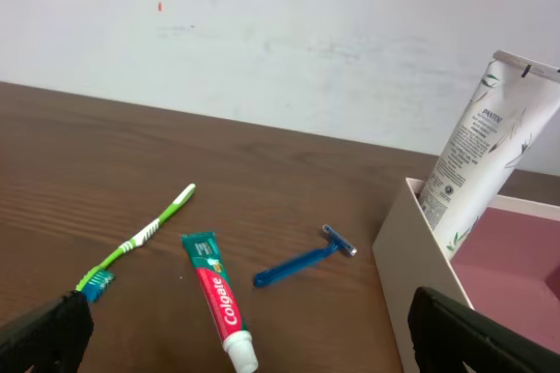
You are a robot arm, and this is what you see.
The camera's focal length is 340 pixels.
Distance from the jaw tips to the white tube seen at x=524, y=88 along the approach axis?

16.6 cm.

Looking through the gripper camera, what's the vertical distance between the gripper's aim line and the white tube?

Up 3.2 cm.

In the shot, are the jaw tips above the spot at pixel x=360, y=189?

No.

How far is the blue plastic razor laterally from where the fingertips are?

Right 5.2 cm.

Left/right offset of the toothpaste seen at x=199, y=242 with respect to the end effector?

Left 4.1 cm.

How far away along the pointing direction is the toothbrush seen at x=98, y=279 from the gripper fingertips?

14.4 cm.

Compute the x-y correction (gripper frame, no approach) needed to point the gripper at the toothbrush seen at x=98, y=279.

Left 11.9 cm and down 11.8 cm.

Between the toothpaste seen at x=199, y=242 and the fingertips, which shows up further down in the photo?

The fingertips.

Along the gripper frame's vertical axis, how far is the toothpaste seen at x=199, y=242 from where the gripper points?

Down 11.8 cm.

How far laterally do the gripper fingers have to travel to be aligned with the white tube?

Right 19.4 cm.

